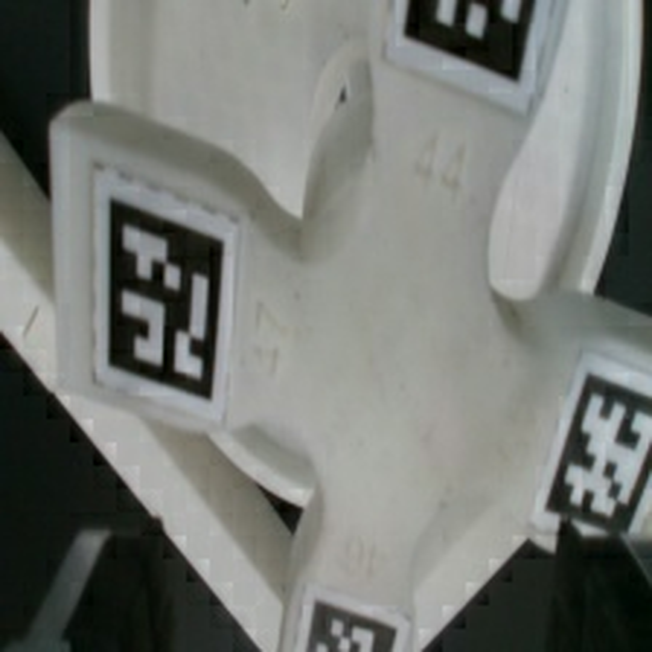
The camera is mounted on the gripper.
- the spot at x=50, y=65 or the spot at x=248, y=205 nearer to camera
- the spot at x=248, y=205
- Give the depth of the cross at x=379, y=292 relative to the camera.
- 8.5 cm
- Where along the depth axis is the spot at x=272, y=146, counting from the camera?
- 18.9 cm
- Along the viewing direction, how far away is the spot at x=502, y=53?
- 7.4 cm
- If you stretched a string from the spot at x=167, y=277 straight to the cross at x=379, y=292, how long would it be?
- 3.9 cm
- please estimate depth for the spot at x=254, y=211
- 8.3 cm
- How far does the spot at x=388, y=161 lie from the point of view of this shot?
- 7.8 cm
